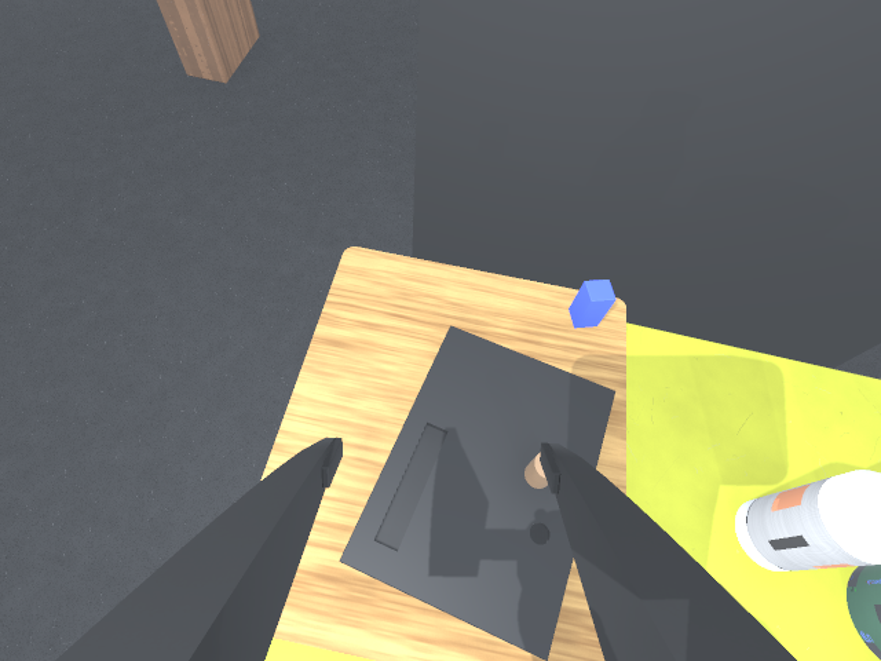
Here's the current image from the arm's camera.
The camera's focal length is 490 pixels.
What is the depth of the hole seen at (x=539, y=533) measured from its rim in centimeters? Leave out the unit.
0.6

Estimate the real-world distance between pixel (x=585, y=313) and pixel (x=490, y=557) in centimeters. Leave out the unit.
22.6

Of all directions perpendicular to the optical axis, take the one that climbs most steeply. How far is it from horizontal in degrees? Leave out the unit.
29

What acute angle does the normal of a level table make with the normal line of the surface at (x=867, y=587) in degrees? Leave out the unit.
85

